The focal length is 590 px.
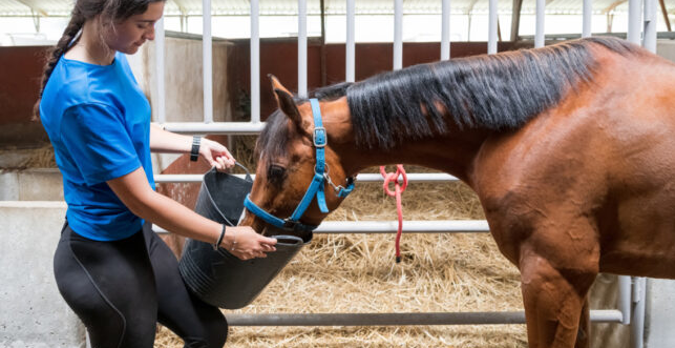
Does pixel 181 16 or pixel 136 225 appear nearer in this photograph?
pixel 136 225

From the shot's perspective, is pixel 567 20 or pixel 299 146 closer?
pixel 299 146

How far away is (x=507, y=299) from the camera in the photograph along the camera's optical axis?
9.95 ft

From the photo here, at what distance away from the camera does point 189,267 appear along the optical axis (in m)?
1.62

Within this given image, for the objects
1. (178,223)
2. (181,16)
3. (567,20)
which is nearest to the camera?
(178,223)

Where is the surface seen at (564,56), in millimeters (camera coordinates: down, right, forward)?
(-300, 578, 1507)

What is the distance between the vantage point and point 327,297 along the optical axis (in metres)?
3.02

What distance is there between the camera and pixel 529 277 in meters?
1.44

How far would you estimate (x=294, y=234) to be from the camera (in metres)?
1.57

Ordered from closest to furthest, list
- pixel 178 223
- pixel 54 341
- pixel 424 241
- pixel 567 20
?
pixel 178 223 < pixel 54 341 < pixel 424 241 < pixel 567 20

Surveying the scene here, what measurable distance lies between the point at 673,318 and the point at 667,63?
3.82ft

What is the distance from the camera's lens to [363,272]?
325 centimetres

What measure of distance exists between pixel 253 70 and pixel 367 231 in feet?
2.34

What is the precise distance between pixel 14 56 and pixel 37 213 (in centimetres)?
392

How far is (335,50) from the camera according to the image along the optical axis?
18.2 ft

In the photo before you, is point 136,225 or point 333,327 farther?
point 333,327

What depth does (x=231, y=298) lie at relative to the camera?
163 cm

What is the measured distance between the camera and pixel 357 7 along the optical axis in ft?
32.1

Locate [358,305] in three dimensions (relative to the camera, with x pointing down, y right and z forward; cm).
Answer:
(65, 10, 294)

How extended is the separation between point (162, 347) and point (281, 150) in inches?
57.8

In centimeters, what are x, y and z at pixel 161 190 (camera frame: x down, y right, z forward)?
(8, -84, 280)

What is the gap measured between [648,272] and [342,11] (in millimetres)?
8915

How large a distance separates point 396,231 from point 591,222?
80 centimetres
